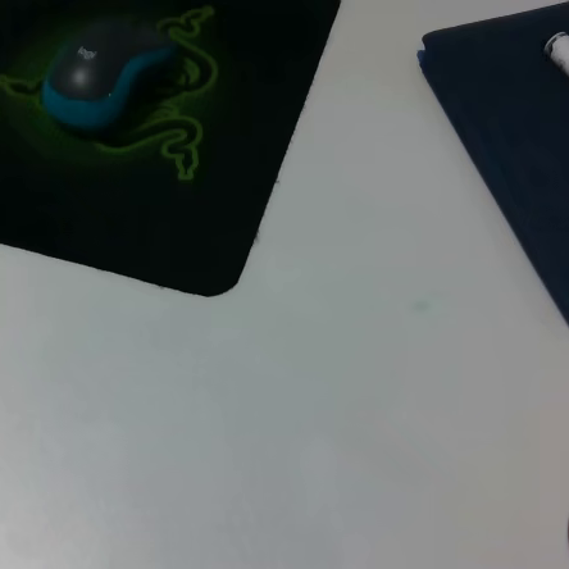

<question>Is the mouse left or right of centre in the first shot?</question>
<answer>left</answer>
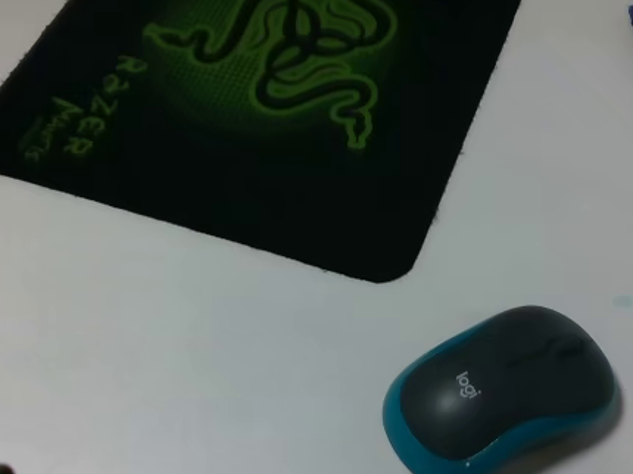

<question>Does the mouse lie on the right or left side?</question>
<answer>right</answer>
